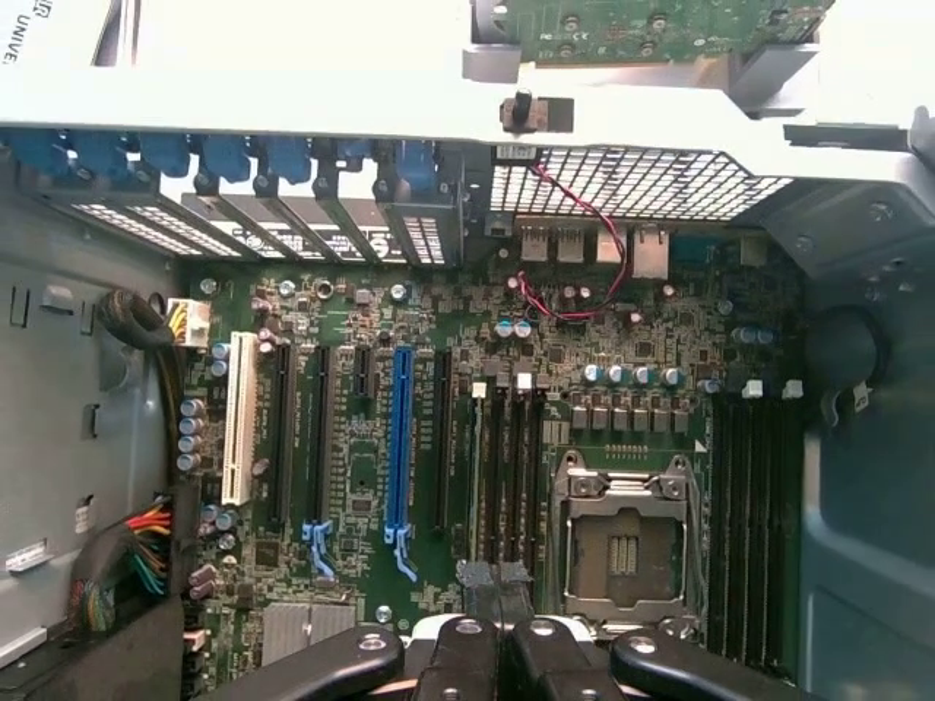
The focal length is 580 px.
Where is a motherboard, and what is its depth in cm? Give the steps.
Pixel: (401, 427)
Edges: (180, 464), (786, 442)
Span in pixels = sqrt((786 - 180)^2 + (464 - 442)^2) = 606 px
Physical span ≈ 31.1 cm
Distance from the camera = focal length * physical span / span in pixels = 580 * 31.1 / 606 = 29.8 cm
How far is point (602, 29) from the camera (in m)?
0.274
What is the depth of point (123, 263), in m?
0.257
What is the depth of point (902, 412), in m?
0.234
